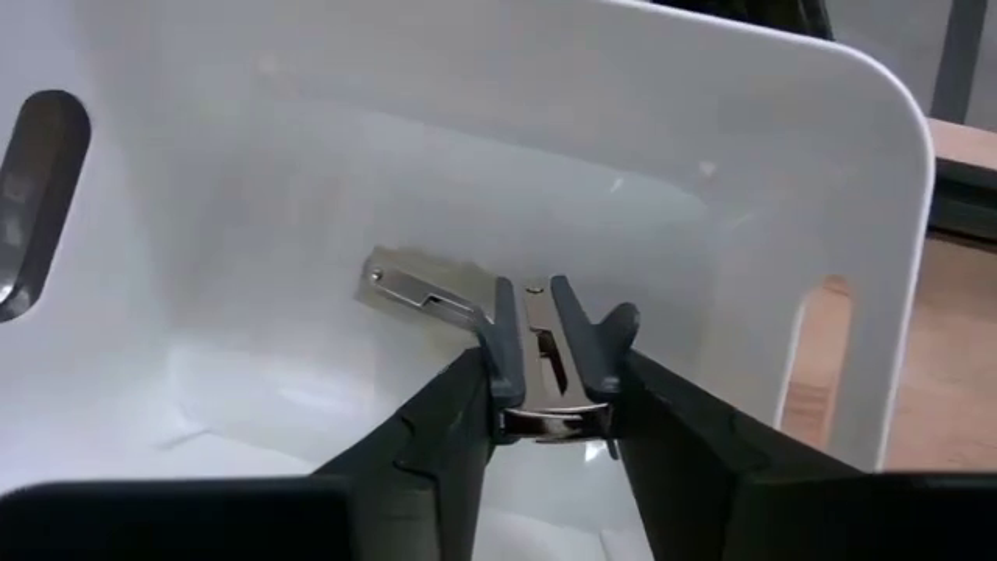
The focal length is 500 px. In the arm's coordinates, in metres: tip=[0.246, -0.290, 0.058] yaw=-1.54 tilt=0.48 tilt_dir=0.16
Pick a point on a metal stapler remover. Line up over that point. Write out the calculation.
Metal stapler remover: at (538, 391)
Going straight down, the gripper lands at: (559, 366)
Error right in the picture ≈ -0.005 m
Error up in the picture ≈ -0.005 m
Picture right, in the arm's axes = (cos(yaw), sin(yaw)) = (cos(-1.54), sin(-1.54)) = (0.031, -1.000)
Picture up, in the arm's axes = (-sin(yaw), cos(yaw)) = (1.000, 0.031)
Move = error right × picture right + error up × picture up = -0.005 × (0.031, -1.000) + (-0.005) × (1.000, 0.031) = (-0.005, 0.005) m
New position = tip + move = (0.246, -0.290) + (-0.005, 0.005) = (0.241, -0.285) m
Length of the move = √((-0.005)² + 0.005²) = 0.007 m
Lined up to begin with (within 0.02 m)? 0.007 < 0.02, so yes
